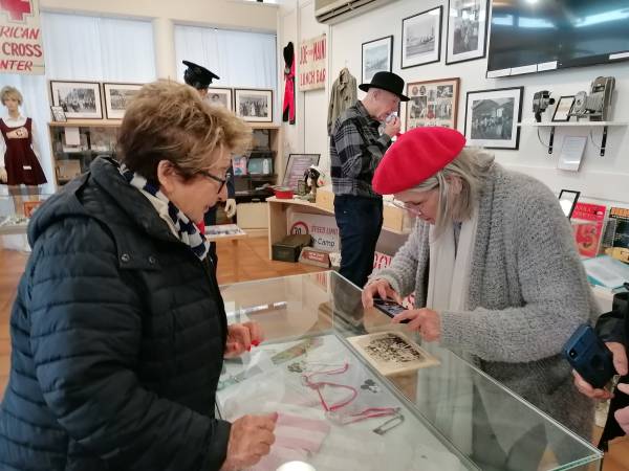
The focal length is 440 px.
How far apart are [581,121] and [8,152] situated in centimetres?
575

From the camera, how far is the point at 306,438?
1.17 m

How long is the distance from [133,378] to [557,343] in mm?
1050

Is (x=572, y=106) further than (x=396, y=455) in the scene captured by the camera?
Yes

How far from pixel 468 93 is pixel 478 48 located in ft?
1.06

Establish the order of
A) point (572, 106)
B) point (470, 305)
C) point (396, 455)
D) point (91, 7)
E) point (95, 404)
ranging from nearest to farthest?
1. point (95, 404)
2. point (396, 455)
3. point (470, 305)
4. point (572, 106)
5. point (91, 7)

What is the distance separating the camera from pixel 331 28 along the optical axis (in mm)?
5164

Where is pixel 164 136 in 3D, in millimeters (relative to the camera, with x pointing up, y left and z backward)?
(186, 282, -827)

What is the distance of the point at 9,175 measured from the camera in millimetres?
5215

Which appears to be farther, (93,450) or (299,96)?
(299,96)

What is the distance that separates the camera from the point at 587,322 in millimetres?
1187

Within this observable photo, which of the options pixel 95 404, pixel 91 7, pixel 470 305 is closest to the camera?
pixel 95 404

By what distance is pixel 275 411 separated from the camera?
4.22ft

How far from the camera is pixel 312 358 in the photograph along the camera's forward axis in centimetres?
161

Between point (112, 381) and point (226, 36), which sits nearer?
point (112, 381)

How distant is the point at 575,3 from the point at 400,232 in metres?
1.91

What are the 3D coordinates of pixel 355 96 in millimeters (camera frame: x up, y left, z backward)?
(1518, -452, -4812)

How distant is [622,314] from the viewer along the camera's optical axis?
3.92ft

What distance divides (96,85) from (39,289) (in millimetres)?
5893

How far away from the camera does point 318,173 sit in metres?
5.22

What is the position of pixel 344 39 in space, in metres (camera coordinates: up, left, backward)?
(2.22, -0.34, -4.98)

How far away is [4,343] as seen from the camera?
124 inches

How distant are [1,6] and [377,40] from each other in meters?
3.95
